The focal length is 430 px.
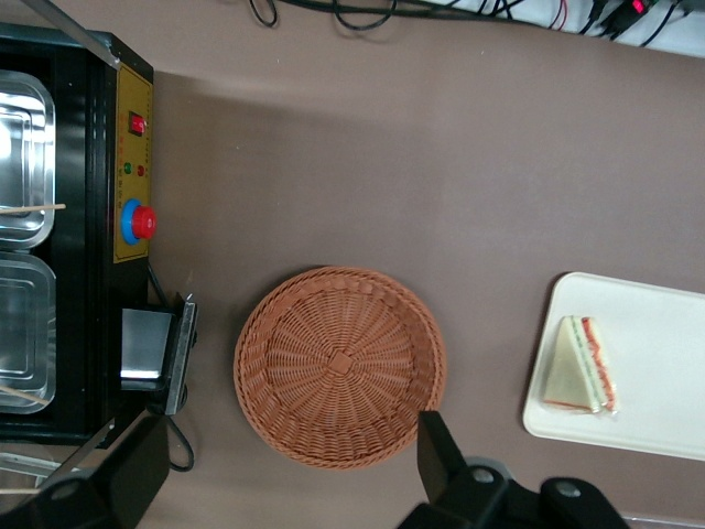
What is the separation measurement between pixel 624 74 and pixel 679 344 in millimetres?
417

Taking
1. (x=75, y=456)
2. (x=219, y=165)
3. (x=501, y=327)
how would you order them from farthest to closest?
(x=501, y=327)
(x=219, y=165)
(x=75, y=456)

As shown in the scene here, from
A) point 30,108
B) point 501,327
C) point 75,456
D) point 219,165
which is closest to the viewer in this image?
point 75,456

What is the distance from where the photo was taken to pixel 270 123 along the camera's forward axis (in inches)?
23.49

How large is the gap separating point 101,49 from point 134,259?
248mm

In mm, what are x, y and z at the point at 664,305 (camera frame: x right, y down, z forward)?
(475, 55, 652)

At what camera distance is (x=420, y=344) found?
2.021 feet

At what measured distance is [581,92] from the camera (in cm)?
60.9

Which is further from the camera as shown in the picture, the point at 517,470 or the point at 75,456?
the point at 517,470

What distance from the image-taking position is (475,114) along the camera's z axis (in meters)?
0.607

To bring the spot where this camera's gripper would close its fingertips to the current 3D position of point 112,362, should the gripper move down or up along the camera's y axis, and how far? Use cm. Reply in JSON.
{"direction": "down", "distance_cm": 6.1}

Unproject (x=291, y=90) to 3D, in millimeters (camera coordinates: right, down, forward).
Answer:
(-89, -249, 592)

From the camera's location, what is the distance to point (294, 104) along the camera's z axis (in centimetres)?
59.5

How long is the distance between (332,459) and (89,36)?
1.930ft

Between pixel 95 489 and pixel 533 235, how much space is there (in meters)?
0.636

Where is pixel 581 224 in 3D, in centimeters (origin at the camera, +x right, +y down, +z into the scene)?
(33.6, -6.8, 63.3)

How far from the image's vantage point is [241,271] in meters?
0.620

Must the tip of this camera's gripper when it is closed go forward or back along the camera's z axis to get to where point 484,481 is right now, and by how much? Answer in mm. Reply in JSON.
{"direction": "back", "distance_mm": 63}

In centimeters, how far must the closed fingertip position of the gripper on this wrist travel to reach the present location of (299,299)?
44.8

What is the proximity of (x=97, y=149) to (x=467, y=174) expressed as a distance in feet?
1.544

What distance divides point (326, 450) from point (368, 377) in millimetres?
121

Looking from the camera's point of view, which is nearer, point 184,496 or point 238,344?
point 238,344

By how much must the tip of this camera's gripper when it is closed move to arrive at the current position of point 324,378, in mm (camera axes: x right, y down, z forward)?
(-34, 108, 469)

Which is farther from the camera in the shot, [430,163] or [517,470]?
[517,470]

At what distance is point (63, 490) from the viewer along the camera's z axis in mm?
93

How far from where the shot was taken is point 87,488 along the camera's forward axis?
0.093 m

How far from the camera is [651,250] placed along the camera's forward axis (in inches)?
25.29
